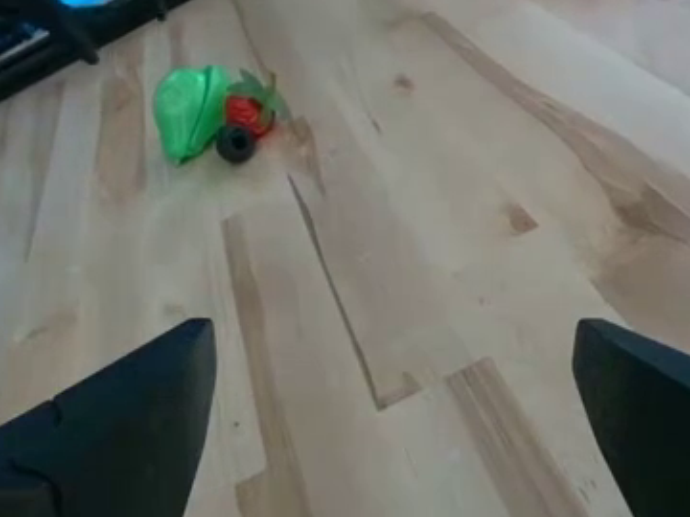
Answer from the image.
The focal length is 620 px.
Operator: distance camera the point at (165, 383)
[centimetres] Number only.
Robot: 8
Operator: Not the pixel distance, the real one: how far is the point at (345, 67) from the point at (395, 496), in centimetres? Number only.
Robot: 29
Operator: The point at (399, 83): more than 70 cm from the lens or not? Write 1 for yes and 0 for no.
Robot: 0
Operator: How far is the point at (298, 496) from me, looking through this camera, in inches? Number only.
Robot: 8
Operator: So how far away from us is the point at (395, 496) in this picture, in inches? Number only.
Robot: 8
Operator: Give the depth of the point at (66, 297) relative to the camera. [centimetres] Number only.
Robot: 35
